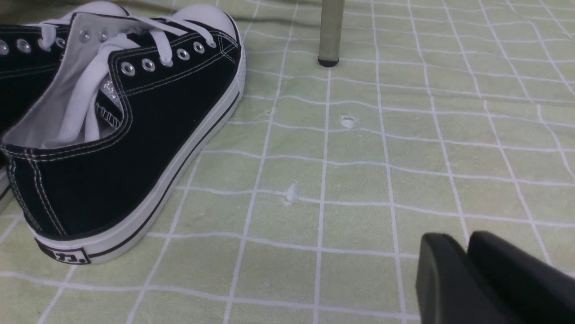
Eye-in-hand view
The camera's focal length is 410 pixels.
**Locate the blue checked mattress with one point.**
can't see any blue checked mattress

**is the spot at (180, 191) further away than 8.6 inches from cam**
yep

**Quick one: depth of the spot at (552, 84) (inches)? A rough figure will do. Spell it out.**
sixteen inches

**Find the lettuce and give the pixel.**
not visible

